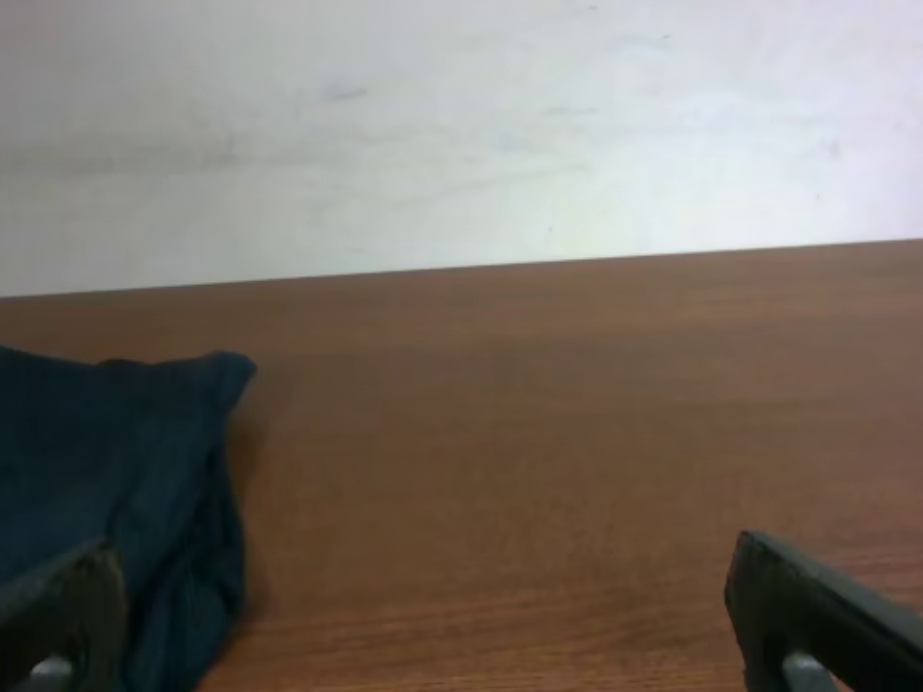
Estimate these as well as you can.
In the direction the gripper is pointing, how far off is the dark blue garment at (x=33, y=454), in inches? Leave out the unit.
8.5
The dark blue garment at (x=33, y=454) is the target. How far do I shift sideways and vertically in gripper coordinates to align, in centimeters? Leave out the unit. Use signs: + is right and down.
-22.4, 13.6
